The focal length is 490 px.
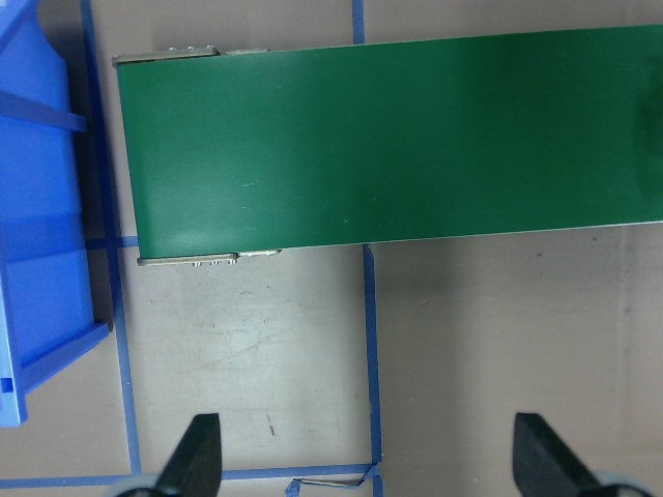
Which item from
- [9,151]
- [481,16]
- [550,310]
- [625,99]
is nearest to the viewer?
[9,151]

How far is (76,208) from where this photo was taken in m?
0.436

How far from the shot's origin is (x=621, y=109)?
1.241 ft

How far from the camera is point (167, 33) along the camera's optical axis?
0.426 meters

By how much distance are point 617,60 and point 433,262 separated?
221 millimetres

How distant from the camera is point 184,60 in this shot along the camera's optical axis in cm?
37.3

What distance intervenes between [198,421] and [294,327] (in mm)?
333

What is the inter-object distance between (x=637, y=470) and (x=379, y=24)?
1.675 ft

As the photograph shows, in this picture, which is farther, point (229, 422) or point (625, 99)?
point (229, 422)

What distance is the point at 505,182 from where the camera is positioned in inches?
15.15

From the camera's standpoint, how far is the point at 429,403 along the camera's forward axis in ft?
1.583

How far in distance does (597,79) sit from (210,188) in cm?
31.5

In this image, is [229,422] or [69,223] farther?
[229,422]

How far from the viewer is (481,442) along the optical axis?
490mm

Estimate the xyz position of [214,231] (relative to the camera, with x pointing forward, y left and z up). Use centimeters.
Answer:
(38.6, 10.0, 1.4)

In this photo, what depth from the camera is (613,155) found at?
0.382 m

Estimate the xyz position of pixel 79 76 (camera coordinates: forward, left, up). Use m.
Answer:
(0.432, 0.233, 0.154)

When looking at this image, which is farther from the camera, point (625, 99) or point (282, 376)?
point (282, 376)

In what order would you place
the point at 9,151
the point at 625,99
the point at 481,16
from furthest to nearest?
the point at 481,16
the point at 625,99
the point at 9,151

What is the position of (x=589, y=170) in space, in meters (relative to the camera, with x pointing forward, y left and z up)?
(0.383, -0.198, 0.062)

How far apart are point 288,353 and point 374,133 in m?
0.228

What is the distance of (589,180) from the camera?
38.4 cm
